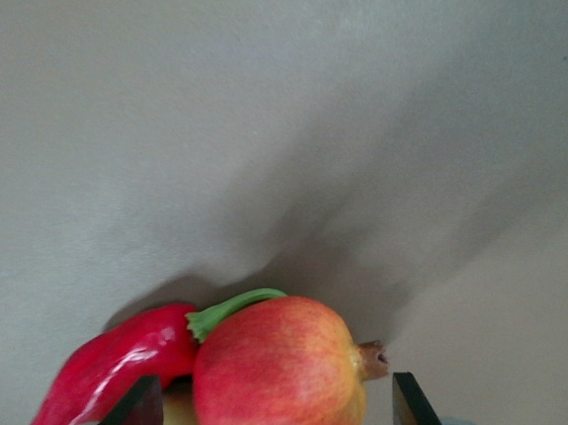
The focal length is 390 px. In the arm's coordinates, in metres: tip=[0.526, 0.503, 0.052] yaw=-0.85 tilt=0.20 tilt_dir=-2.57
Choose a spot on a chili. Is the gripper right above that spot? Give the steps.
Chili: pixel (109, 372)
Where the gripper would land: (277, 379)
Error right in the picture ≈ -0.078 m
Error up in the picture ≈ -0.006 m
Picture right, in the arm's axes = (cos(yaw), sin(yaw)) = (cos(-0.85), sin(-0.85)) = (0.660, -0.751)
Picture up, in the arm's axes = (-sin(yaw), cos(yaw)) = (0.751, 0.660)
Move = error right × picture right + error up × picture up = -0.078 × (0.660, -0.751) + (-0.006) × (0.751, 0.660) = (-0.056, 0.055) m
Target = tip + move = (0.526, 0.503) + (-0.056, 0.055) = (0.470, 0.558) m
Length of the move = √((-0.056)² + 0.055²) = 0.078 m
Lined up (within 0.02 m)? 0.078 ≥ 0.02, so no
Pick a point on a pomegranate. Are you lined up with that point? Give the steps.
Pomegranate: pixel (279, 383)
Where the gripper would land: (277, 379)
Error right in the picture ≈ 0.002 m
Error up in the picture ≈ 0.008 m
Picture right, in the arm's axes = (cos(yaw), sin(yaw)) = (cos(-0.85), sin(-0.85)) = (0.660, -0.751)
Picture up, in the arm's axes = (-sin(yaw), cos(yaw)) = (0.751, 0.660)
Move = error right × picture right + error up × picture up = 0.002 × (0.660, -0.751) + 0.008 × (0.751, 0.660) = (0.007, 0.004) m
Target = tip + move = (0.526, 0.503) + (0.007, 0.004) = (0.533, 0.507) m
Length of the move = √(0.007² + 0.004²) = 0.008 m
Lined up (within 0.02 m)? 0.008 < 0.02, so yes
